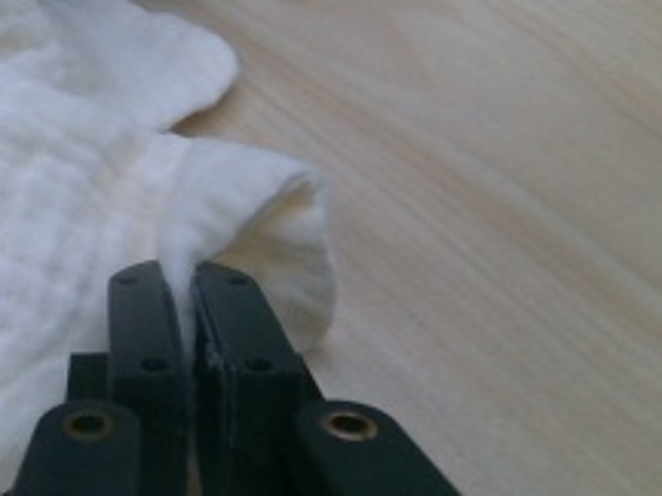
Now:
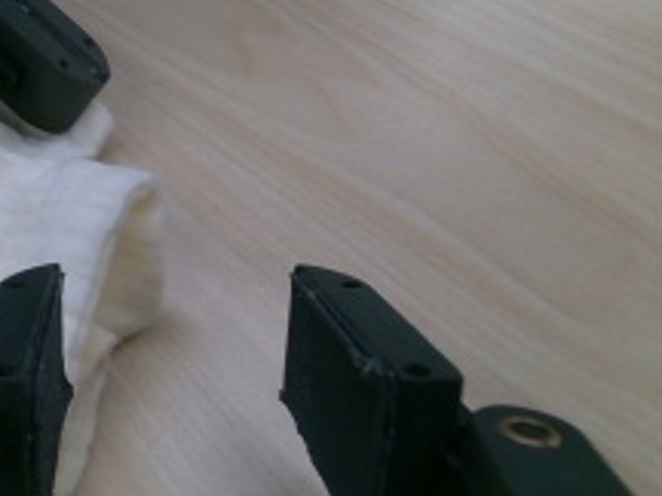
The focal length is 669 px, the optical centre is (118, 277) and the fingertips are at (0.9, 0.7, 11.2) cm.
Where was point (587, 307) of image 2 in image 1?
out of view
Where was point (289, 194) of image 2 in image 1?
[348, 154]
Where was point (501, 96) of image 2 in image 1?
[622, 39]
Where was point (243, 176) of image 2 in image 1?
[290, 129]
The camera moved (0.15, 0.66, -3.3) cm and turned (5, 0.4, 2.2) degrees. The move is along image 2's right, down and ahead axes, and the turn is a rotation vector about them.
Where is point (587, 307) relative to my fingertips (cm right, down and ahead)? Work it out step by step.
Same point in image 1: out of view, so can't triangulate
Estimated depth ~ 14.0 cm
Right of the camera = (x - centre x) * depth / focal length = (587 - 118) * 14.0 / 669 = 9.8 cm
Down from the camera = (y - centre y) * depth / focal length = (307 - 277) * 14.0 / 669 = 0.6 cm
From the fingertips = (right, down, depth) - fingertips = (9.8, 0.6, 14.0) - (0.9, 0.7, 11.2) = (8.9, -0.1, 2.8) cm
Is that point where the fingertips would close? no
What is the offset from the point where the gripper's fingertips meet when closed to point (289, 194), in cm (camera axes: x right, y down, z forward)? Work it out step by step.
Same point in image 1: (348, 154)
Lens distortion: small
With the camera's turn undone = (348, 154) rotated by (-5, -0.4, -2.2) degrees = (336, 205)
Disparity in x = 336 - 289 = 47 px
Pixels from centre = 336 - 118 = 218 px
Depth = (focal length * move right - pixels from centre * move ahead) / disparity = (669 * 0.15 - 218 * (-3.3)) / 47 = (100.35 - (-719.4)) / 47 = 819.75 / 47 = 17.4 cm
Right of the camera = (x - centre x) * depth / focal length = (289 - 118) * 17.4 / 669 = 4.4 cm
Down from the camera = (y - centre y) * depth / focal length = (194 - 277) * 17.4 / 669 = -2.2 cm
From the fingertips = (right, down, depth) - fingertips = (4.4, -2.2, 17.4) - (0.9, 0.7, 11.2) = (3.5, -2.9, 6.2) cm
Is that point where the fingertips would close? no
